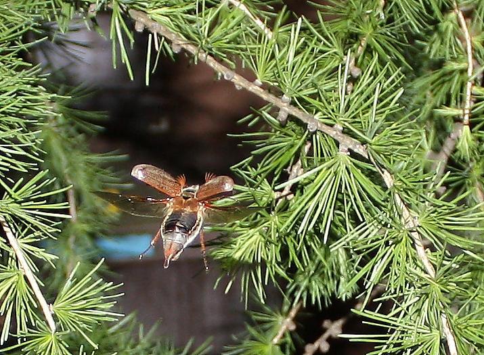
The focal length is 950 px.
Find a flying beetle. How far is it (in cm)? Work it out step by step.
Location: (178, 207)
Edges: (97, 193), (246, 214)
Size in pixels = sqrt((246 - 97)**2 + (214 - 193)**2) = 150 px
Real size ~ 5.0 cm
Depth = focal length * real size / size in pixels = 950 * 5.0 / 150 = 31.7 cm
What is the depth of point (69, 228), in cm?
44.4
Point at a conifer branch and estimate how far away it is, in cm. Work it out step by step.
Location: (246, 82)
Edges: (128, 11), (366, 155)
Size in pixels = sqrt((366 - 128)**2 + (155 - 11)**2) = 278 px
Real size ~ 9.4 cm
Depth = focal length * real size / size in pixels = 950 * 9.4 / 278 = 32.1 cm
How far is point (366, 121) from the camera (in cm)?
33.0
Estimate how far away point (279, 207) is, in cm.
36.1
